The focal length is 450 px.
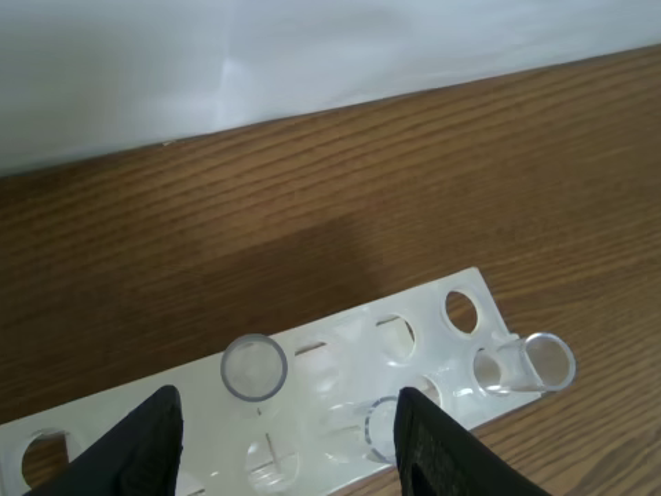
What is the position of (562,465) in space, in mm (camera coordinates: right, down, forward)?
(131, 123, 265)

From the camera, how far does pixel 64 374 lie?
206mm

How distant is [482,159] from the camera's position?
13.10 inches

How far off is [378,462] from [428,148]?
0.227 meters

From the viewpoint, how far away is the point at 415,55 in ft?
0.982

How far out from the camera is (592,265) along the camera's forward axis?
0.325 metres

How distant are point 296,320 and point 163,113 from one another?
138 mm

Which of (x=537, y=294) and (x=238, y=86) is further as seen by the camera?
(x=537, y=294)

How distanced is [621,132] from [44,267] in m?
0.430

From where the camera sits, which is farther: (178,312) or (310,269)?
(310,269)

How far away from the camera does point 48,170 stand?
0.778 ft

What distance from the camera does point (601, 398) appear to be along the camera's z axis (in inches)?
11.34

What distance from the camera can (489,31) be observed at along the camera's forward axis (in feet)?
1.020

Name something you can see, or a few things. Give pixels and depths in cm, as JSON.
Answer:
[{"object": "rack", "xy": [201, 400], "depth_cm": 13.9}]

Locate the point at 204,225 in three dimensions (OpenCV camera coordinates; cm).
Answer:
(-7.3, -1.3, 25.2)

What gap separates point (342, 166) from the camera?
11.63 inches

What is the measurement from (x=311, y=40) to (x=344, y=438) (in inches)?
7.96

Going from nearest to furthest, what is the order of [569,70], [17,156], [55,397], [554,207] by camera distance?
1. [55,397]
2. [17,156]
3. [554,207]
4. [569,70]
